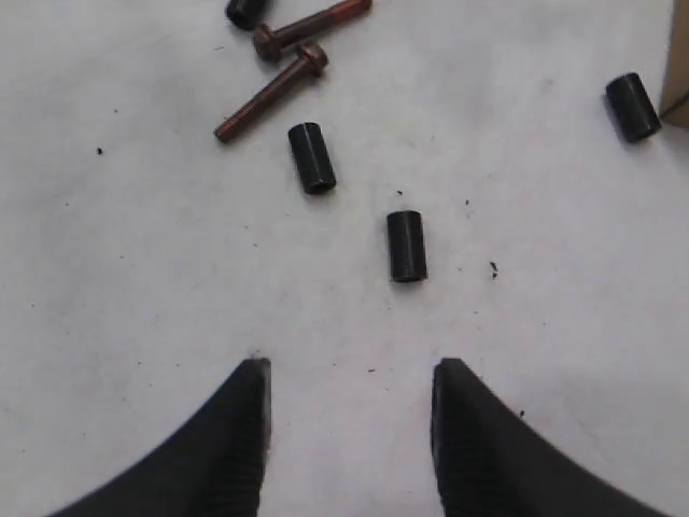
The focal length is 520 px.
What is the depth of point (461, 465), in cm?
8.1
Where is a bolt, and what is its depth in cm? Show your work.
Location: (312, 61)
Endpoints: (230, 140), (321, 48)
Size in the image = √((321 - 230)² + (140 - 48)²) = 129 px
Actual size ≈ 6.8 cm
Depth = focal length × actual size / size in the image = 520 × 6.8 / 129 = 27.4 cm
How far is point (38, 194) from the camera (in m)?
0.26
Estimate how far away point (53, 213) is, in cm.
26.2
